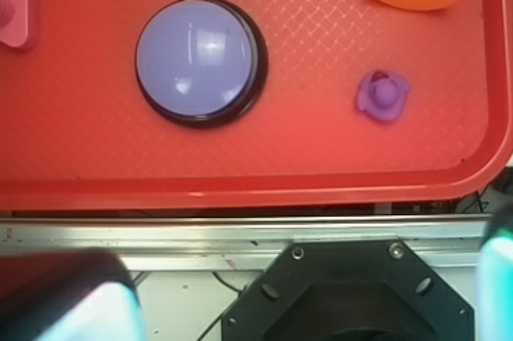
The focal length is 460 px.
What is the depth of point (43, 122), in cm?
29.9
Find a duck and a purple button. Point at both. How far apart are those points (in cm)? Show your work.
Duck: pixel (383, 94), depth: about 28.6 cm
Purple button: pixel (199, 60), depth: about 28.3 cm
Offset in the image plane: about 11.6 cm
Depth offset = 28.6 - 28.3 = 0.3 cm
Total distance = sqrt(offset in the image plane^2 + depth offset^2) = sqrt(11.6^2 + 0.3^2) = 11.6 cm
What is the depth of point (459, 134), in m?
0.31
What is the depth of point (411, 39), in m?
0.32
